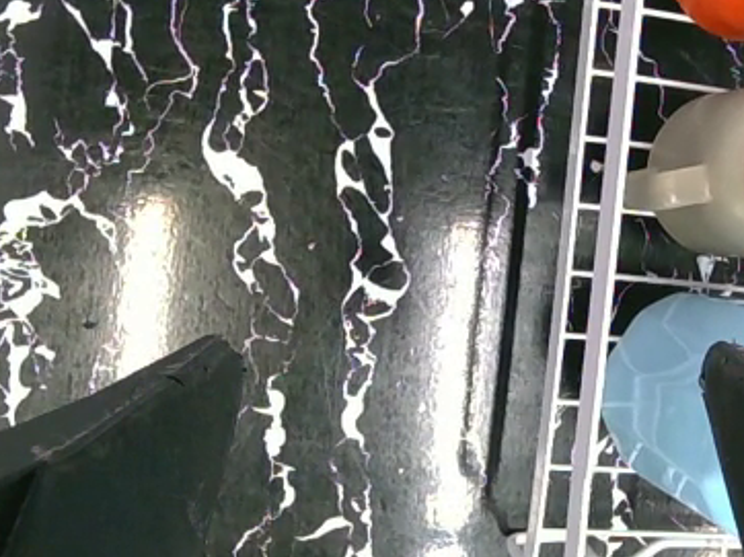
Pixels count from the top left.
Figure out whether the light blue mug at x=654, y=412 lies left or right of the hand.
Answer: right
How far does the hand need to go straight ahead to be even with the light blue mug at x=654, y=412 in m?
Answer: 0.063 m
